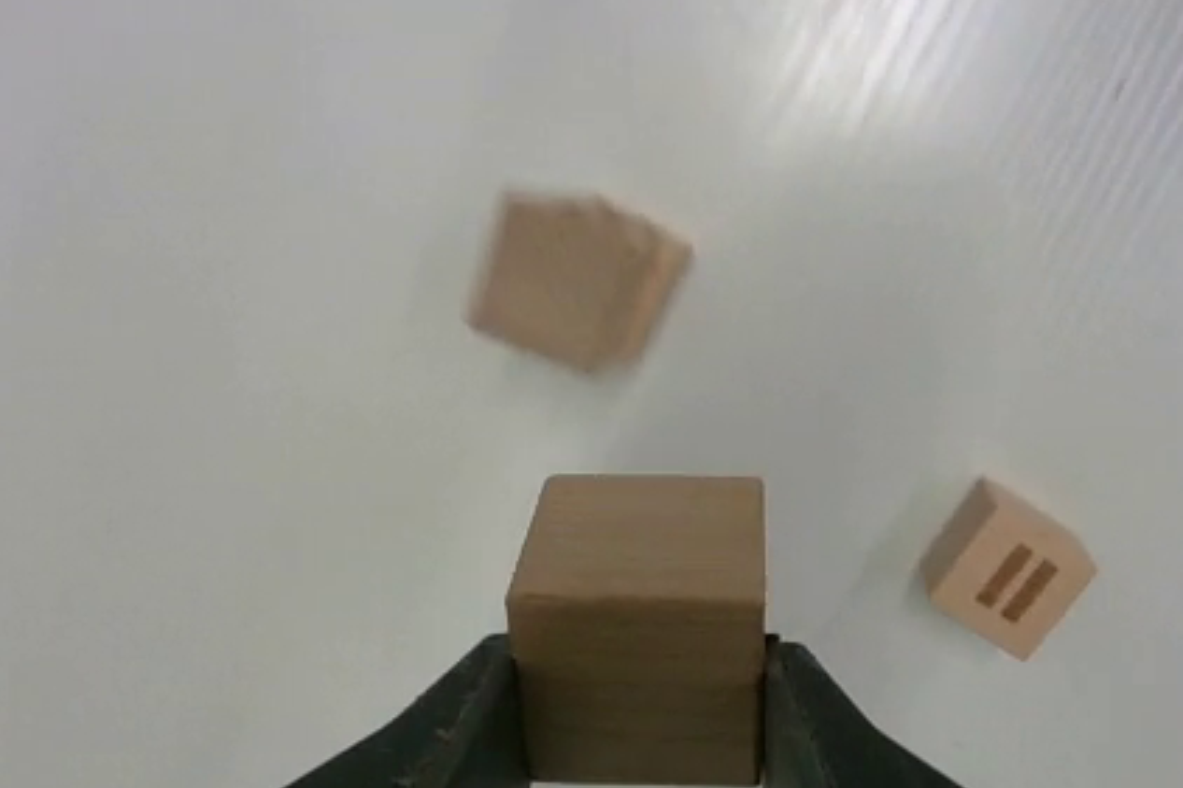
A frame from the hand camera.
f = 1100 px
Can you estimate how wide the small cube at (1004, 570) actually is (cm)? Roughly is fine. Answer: approximately 3 cm
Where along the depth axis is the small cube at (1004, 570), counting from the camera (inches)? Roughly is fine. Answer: approximately 10 in
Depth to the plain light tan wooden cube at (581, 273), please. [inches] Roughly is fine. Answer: approximately 9 in
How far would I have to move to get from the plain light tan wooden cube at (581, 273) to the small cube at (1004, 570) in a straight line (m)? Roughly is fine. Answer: approximately 0.12 m
